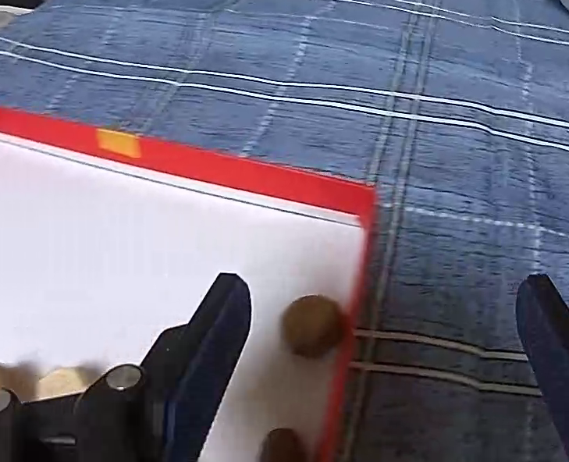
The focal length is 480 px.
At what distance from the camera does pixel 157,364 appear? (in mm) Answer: About 86 millimetres
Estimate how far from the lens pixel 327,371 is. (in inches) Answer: About 6.8 inches
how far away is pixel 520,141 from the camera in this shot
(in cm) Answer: About 23.9 centimetres
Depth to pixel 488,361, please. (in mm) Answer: About 171 millimetres
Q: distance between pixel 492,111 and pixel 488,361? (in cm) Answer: About 15.0 centimetres
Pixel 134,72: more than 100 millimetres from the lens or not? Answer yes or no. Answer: Yes
